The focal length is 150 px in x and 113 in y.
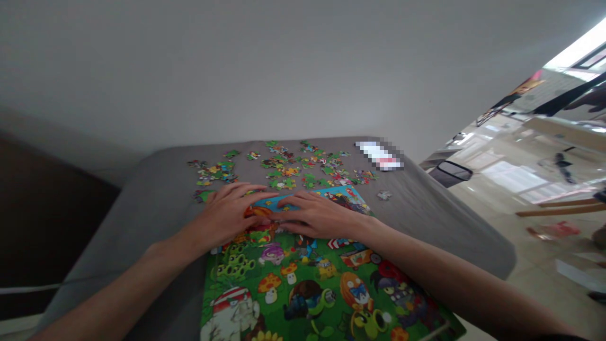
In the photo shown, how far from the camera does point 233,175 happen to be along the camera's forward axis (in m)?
0.34

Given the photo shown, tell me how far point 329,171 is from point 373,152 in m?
0.20

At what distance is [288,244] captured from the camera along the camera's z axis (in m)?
0.25

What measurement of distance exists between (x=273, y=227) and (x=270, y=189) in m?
0.10

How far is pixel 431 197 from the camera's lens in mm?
355

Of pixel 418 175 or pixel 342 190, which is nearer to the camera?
pixel 342 190

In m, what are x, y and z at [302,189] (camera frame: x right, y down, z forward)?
(-0.010, 0.054, 0.340)

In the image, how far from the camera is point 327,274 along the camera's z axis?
8.58 inches

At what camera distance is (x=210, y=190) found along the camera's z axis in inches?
11.96

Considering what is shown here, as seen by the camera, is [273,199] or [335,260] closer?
[335,260]

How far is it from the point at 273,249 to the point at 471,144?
18.654 feet

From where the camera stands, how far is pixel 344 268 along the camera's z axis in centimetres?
22.7

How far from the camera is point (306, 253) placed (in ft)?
0.78

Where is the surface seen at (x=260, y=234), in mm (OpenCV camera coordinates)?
(-77, 140, 251)

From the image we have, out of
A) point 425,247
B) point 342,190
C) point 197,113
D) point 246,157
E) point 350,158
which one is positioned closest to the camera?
point 425,247

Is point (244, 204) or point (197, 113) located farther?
point (197, 113)

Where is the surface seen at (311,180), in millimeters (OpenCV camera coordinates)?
(9, 30, 360)

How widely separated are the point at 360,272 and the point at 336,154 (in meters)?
0.34

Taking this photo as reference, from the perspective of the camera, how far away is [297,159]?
0.41m

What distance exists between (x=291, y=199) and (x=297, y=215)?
39 mm

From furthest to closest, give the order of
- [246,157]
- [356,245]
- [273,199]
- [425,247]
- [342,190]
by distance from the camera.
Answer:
[246,157] > [342,190] > [273,199] > [356,245] > [425,247]

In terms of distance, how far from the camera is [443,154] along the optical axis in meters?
1.14

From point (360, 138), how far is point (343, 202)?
36.0 centimetres
